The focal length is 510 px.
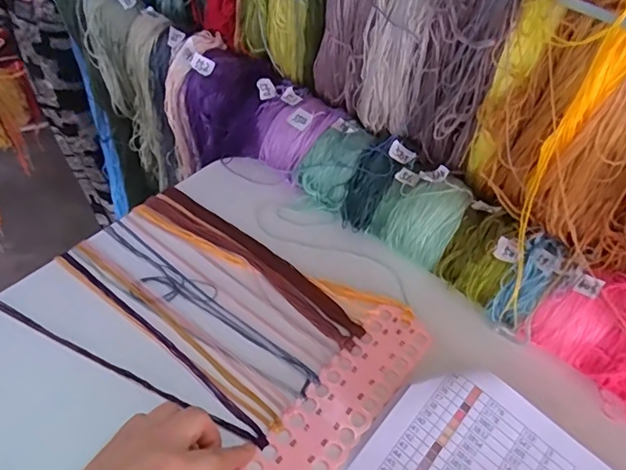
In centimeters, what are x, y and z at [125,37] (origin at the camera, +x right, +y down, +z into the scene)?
(-23.1, -24.3, 63.1)

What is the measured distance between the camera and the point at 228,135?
570 mm

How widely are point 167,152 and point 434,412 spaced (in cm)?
50.0

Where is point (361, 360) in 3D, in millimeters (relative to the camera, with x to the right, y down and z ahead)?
(41, 107, 435)

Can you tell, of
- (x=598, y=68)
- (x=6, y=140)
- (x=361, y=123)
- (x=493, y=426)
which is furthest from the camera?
(x=6, y=140)

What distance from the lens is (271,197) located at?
0.556 meters

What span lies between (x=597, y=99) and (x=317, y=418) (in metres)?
0.315

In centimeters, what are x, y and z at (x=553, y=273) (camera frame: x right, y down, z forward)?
(20.6, 3.3, 44.0)

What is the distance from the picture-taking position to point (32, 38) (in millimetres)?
1009

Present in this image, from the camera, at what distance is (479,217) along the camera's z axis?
47.6 centimetres

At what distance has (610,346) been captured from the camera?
1.364 feet

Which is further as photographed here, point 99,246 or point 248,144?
point 248,144

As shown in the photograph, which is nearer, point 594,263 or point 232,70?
point 594,263

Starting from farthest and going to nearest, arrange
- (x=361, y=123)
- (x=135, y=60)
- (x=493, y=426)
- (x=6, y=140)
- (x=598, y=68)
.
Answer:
(x=6, y=140)
(x=135, y=60)
(x=361, y=123)
(x=493, y=426)
(x=598, y=68)

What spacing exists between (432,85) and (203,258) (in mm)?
266

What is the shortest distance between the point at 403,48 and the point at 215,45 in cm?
25.3

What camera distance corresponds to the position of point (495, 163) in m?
0.457

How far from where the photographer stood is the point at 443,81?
1.475 feet

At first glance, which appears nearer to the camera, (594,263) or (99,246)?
(594,263)

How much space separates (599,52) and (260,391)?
35.3 centimetres

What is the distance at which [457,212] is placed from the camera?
0.475 m

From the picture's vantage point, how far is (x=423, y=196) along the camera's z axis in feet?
1.570

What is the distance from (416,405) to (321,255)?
17.5 centimetres
